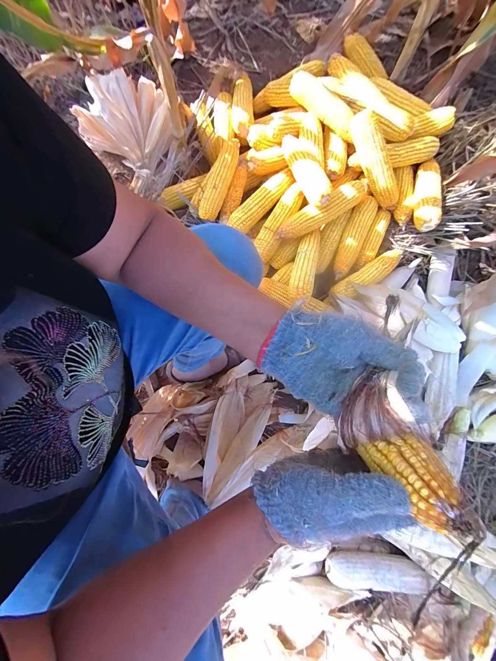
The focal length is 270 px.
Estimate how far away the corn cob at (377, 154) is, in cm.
66.2
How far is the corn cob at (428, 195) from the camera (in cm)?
67.8
